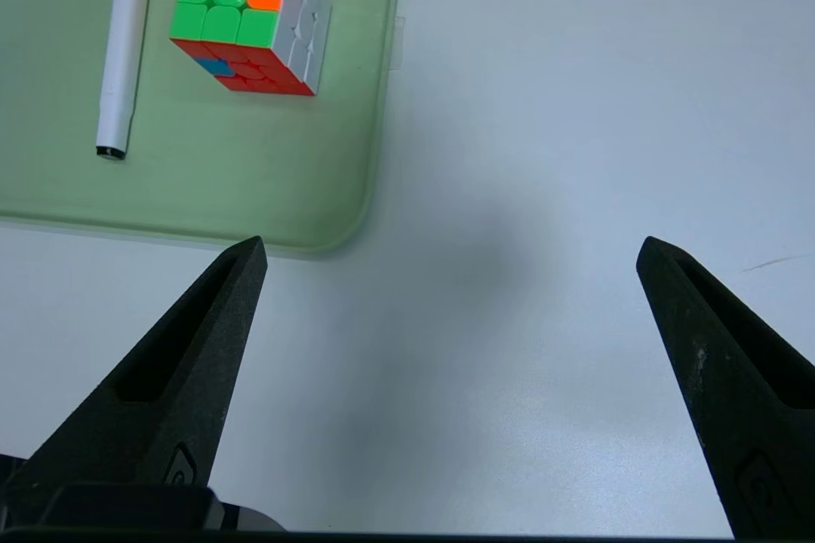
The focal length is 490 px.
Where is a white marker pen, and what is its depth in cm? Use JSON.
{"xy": [127, 25], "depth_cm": 28.8}
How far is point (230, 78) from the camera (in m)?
0.267
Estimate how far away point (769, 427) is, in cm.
7.1
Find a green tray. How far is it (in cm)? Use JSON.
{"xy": [247, 164], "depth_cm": 28.2}
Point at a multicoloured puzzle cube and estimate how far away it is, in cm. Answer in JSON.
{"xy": [254, 40], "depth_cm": 22.5}
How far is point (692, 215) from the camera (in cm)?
24.0
